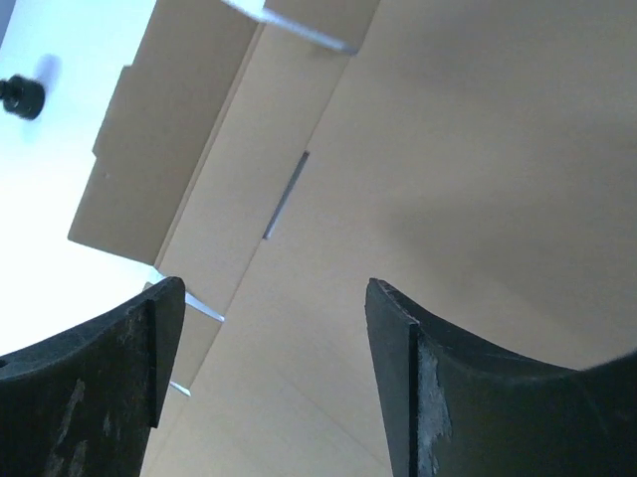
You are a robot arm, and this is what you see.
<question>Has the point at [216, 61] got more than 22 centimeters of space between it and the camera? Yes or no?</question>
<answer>Yes.</answer>
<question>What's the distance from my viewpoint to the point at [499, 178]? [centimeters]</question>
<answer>The camera is 20.8 centimeters from the point at [499, 178].</answer>
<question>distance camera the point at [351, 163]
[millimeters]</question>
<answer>Close to 245 millimeters.</answer>
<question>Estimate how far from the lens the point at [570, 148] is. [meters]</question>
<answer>Around 0.196 meters.</answer>
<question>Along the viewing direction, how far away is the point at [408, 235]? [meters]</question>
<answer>Looks like 0.225 meters.</answer>
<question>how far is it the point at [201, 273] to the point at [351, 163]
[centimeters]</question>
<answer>My estimate is 12.6 centimeters.</answer>
